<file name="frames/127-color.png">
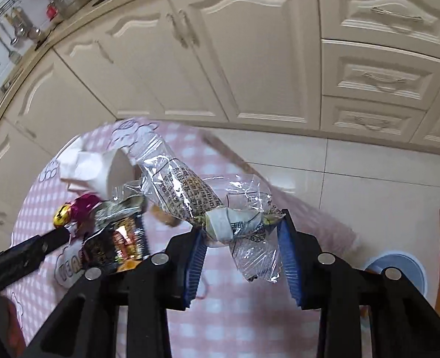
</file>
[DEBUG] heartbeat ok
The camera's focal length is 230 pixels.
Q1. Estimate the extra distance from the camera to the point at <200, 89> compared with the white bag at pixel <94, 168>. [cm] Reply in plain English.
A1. Depth difference is 68.0 cm.

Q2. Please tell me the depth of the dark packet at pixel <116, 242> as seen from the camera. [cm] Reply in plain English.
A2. Estimated at 20.6 cm.

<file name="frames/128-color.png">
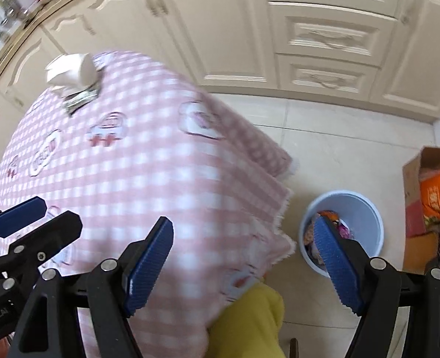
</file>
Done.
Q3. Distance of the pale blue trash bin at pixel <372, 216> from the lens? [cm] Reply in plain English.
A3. The camera is 54.4 cm from the pale blue trash bin at pixel <372, 216>.

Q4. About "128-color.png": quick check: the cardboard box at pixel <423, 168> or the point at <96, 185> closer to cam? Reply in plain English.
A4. The point at <96, 185> is nearer the lens.

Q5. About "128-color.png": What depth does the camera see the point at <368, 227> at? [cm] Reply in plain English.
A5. It's 58.2 cm away.

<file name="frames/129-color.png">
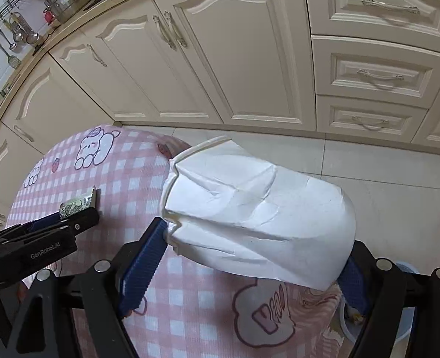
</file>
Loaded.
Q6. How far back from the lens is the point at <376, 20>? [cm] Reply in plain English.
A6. Its depth is about 33.2 cm.

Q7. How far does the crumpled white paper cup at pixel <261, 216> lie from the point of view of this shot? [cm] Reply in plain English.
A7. I'd say 8.7 cm.

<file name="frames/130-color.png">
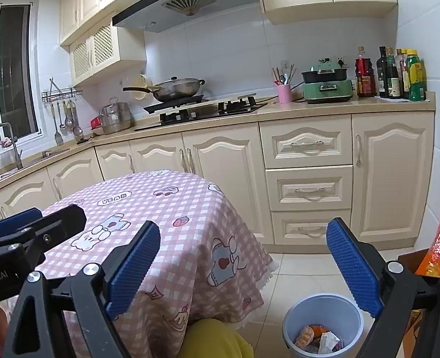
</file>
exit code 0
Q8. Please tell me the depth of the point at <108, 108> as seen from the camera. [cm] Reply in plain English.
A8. Roughly 168.3 cm from the viewpoint.

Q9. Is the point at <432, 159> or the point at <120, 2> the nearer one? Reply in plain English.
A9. It looks like the point at <432, 159> is nearer.

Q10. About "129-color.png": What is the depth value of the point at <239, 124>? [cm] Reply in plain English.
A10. It's about 97.1 cm away.

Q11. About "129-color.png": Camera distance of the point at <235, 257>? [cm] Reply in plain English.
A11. It's 9.4 cm away.

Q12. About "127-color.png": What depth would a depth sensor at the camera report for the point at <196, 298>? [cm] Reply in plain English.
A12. 16.9 cm from the camera.

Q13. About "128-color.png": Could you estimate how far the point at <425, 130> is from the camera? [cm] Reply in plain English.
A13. Estimated at 75.1 cm.

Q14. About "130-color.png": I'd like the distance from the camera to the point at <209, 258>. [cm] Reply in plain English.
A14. Depth: 34.3 cm.

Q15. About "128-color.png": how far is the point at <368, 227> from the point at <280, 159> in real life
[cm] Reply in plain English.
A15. Roughly 41.5 cm.

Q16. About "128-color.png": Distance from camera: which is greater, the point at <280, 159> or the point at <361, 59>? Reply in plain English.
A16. The point at <361, 59>, it's more distant.

